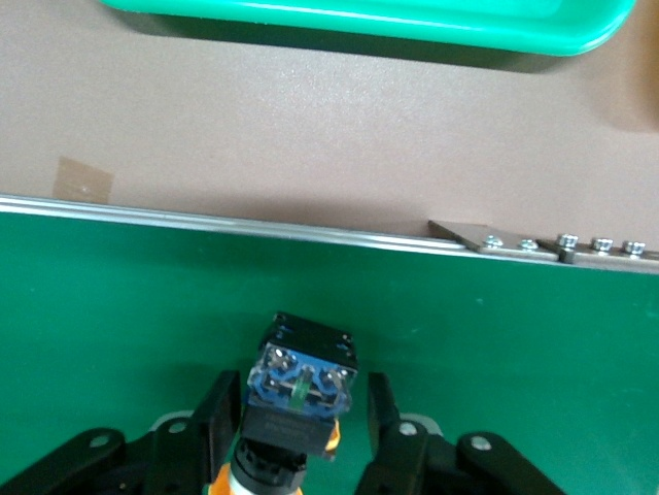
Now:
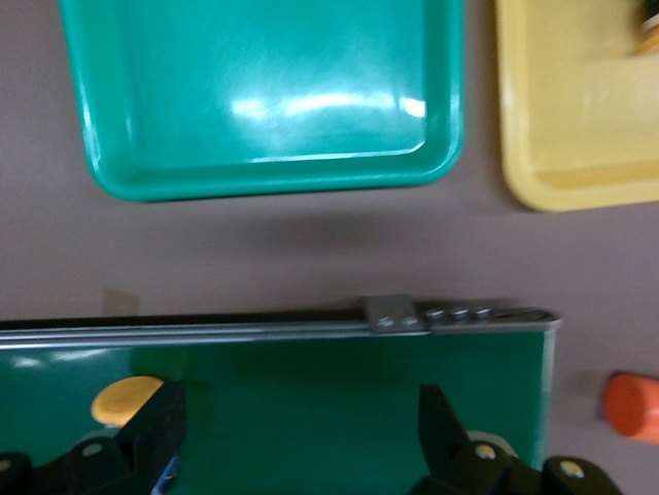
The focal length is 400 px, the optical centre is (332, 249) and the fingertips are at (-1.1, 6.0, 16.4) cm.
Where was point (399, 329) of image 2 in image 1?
[515, 253]
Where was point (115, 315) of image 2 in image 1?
[74, 198]
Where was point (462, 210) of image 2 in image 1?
[590, 119]
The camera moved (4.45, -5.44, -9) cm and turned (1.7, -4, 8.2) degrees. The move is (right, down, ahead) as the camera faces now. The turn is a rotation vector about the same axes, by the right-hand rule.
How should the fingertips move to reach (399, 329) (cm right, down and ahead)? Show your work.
Same point in image 1: (515, 253)
Lens distortion: small
With the camera's turn undone = (515, 253) rotated by (-1.7, 4, -8.2) degrees = (549, 236)
Shift in x = 549 - 399 = 150 px
Pixels from centre = 549 - 332 = 217 px
Depth = (focal length * move right - pixels from centre * move ahead) / shift = (400 * 4.45 - 217 * (-9)) / 150 = (1780 - (-1953)) / 150 = 3733 / 150 = 24.9 cm
Right of the camera = (x - centre x) * depth / focal length = (399 - 332) * 24.9 / 400 = 4.2 cm
Down from the camera = (y - centre y) * depth / focal length = (329 - 249) * 24.9 / 400 = 5.0 cm
From the fingertips = (right, down, depth) - fingertips = (4.2, 5.0, 24.9) - (-1.1, 6.0, 16.4) = (5.3, -1.0, 8.5) cm
Between the fingers? no
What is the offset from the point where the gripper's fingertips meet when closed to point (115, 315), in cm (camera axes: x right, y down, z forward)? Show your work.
Same point in image 1: (74, 198)
Lens distortion: small
With the camera's turn undone = (74, 198) rotated by (-1.7, 4, -8.2) degrees = (109, 246)
Shift in y = 246 - 315 = -69 px
Pixels from centre = 246 - 249 = -3 px
Depth = (focal length * move down - pixels from centre * move ahead) / shift = (400 * (-5.44) - (-3) * (-9)) / (-69) = (-2176 - 27) / (-69) = -2203 / (-69) = 31.9 cm
Right of the camera = (x - centre x) * depth / focal length = (115 - 332) * 31.9 / 400 = -17.3 cm
Down from the camera = (y - centre y) * depth / focal length = (315 - 249) * 31.9 / 400 = 5.3 cm
From the fingertips = (right, down, depth) - fingertips = (-17.3, 5.3, 31.9) - (-1.1, 6.0, 16.4) = (-16.2, -0.7, 15.5) cm
Between the fingers? no
